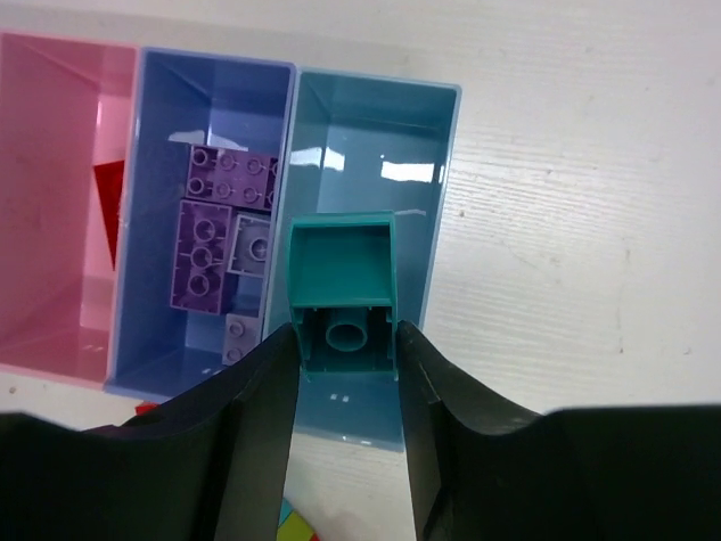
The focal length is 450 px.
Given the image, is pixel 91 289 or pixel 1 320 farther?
pixel 91 289

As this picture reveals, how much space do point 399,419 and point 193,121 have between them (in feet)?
0.656

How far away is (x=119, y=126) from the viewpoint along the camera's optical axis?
283 mm

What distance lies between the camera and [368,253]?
0.140 meters

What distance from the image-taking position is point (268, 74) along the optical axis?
0.214 m

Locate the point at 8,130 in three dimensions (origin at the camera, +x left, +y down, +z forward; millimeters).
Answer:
(177, -71, 226)

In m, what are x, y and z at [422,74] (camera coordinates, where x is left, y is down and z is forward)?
(-0.036, -0.115, 0.264)

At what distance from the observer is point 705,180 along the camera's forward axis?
0.824ft

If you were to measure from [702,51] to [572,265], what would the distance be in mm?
137

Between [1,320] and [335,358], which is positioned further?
[1,320]

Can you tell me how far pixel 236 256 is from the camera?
246 mm

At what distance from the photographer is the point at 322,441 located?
287 millimetres

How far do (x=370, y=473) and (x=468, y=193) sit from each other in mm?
185

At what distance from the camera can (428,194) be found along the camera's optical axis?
0.868 feet

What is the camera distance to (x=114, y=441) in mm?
43

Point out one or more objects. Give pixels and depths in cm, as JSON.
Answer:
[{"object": "purple-blue tray", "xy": [157, 167], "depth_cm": 23.1}, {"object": "darker teal brick", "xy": [342, 287], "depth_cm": 13.5}]

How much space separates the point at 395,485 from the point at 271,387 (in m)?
0.220

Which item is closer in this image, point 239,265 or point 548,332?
point 239,265
